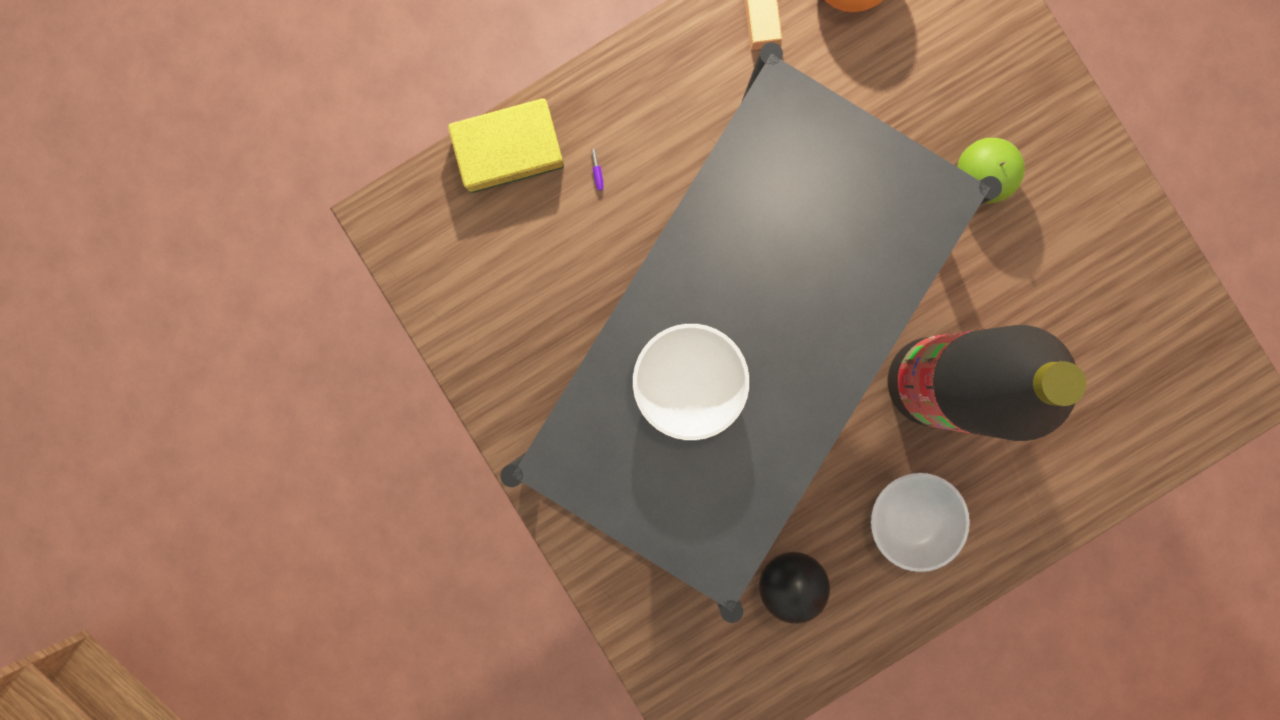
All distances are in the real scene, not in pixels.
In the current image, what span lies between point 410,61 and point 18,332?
832mm

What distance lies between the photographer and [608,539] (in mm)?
997

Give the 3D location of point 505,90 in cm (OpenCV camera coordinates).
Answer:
(-23.6, -47.3, 178.4)

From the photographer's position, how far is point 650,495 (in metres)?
0.82

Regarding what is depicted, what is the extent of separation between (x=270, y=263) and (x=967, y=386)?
1.36 m

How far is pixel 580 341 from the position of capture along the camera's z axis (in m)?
1.00

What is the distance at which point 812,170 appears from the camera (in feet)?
2.71

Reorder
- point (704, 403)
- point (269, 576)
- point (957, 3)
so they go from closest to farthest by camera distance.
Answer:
1. point (704, 403)
2. point (957, 3)
3. point (269, 576)

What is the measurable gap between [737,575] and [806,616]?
0.505 ft

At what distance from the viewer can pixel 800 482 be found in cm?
82.1

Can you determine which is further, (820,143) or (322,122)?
(322,122)

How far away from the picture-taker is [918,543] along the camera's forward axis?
99.3 cm

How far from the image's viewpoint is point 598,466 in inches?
32.33

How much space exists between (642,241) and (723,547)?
330 mm

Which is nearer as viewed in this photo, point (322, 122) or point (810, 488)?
point (810, 488)

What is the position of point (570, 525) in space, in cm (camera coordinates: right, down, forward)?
(-6.8, 16.2, 99.8)

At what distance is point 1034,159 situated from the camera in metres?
1.00

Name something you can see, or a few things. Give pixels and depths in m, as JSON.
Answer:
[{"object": "bowl", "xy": [920, 522], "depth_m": 0.994}]
